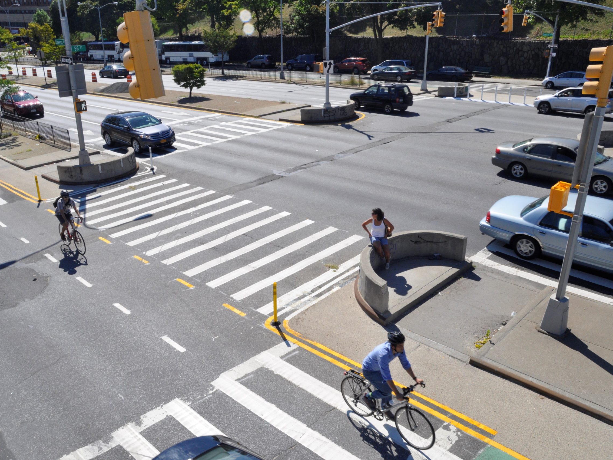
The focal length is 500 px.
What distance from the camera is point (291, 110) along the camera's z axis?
33.5m

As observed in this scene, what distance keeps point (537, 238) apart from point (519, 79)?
44.1 metres

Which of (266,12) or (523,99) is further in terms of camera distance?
(266,12)

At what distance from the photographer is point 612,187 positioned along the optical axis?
16689 mm

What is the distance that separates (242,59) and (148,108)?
152 ft

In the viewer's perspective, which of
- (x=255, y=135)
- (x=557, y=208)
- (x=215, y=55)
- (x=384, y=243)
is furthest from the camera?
(x=215, y=55)

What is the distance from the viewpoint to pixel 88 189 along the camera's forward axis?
1994cm

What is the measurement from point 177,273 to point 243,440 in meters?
6.10

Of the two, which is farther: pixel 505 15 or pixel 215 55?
pixel 215 55

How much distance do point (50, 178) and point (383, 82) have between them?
34.8 metres

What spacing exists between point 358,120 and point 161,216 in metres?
17.0

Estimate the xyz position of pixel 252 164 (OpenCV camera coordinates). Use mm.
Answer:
(-2355, -2890, 21914)

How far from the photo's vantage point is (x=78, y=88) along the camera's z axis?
19.9 m

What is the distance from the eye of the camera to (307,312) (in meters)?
10.7

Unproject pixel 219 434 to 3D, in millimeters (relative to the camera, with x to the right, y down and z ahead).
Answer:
(-1168, 2749, 6702)

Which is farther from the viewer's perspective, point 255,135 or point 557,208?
point 255,135

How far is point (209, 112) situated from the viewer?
114 ft

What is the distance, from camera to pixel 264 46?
248 ft

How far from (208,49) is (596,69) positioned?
68181 millimetres

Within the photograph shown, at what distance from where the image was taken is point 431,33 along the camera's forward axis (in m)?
69.3

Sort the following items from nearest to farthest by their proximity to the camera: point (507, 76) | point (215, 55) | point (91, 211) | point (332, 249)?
point (332, 249) < point (91, 211) < point (507, 76) < point (215, 55)

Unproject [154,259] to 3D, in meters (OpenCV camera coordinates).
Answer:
(-4.09, 0.80, 13.34)

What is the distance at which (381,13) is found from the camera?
26.6m
